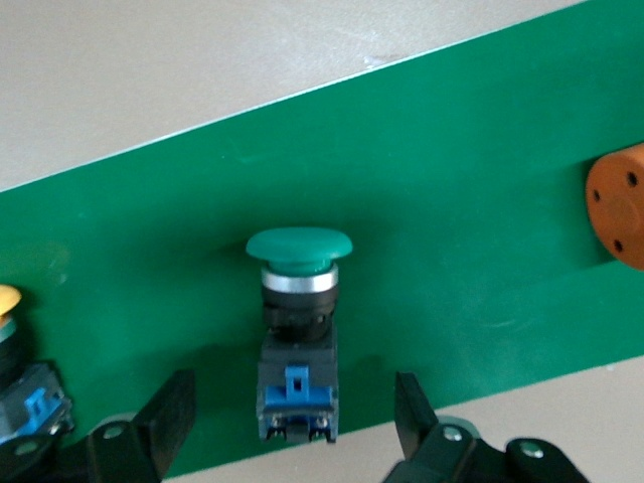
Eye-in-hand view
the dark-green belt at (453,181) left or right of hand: Right.
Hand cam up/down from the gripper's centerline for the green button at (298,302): Up.
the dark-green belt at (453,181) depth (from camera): 150 mm.
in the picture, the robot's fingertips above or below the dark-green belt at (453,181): Below.
